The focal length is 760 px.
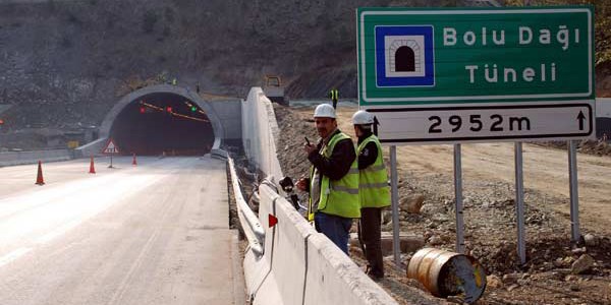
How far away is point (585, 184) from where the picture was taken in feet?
61.7

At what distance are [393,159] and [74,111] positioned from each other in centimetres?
7320

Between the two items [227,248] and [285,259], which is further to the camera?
[227,248]

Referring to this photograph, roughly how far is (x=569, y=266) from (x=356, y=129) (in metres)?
4.84

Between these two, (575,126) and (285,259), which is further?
(575,126)

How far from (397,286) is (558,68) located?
17.1 ft

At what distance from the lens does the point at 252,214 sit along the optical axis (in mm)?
10648

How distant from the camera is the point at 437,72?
11.4 metres

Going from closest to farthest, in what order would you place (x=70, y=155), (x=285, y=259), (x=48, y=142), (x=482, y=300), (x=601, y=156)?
(x=285, y=259), (x=482, y=300), (x=601, y=156), (x=70, y=155), (x=48, y=142)

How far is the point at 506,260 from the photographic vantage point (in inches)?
459

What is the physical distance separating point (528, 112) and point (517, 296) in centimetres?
339

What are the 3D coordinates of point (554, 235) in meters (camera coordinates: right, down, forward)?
(4.08, 1.36, 12.41)

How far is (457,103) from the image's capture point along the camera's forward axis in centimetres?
1141

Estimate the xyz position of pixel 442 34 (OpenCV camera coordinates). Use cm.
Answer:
(205, -177, 1131)

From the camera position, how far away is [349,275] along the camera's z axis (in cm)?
389

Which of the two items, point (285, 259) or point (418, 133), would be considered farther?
point (418, 133)

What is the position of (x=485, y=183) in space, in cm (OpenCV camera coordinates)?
(431, 74, 1816)

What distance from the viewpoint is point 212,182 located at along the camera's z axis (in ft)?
95.1

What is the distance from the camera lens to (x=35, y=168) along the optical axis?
132 ft

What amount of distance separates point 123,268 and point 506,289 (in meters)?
5.08

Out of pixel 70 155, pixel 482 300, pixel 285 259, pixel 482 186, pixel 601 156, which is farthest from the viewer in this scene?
pixel 70 155

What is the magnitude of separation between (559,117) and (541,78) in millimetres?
671

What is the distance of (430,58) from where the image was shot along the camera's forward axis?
446 inches
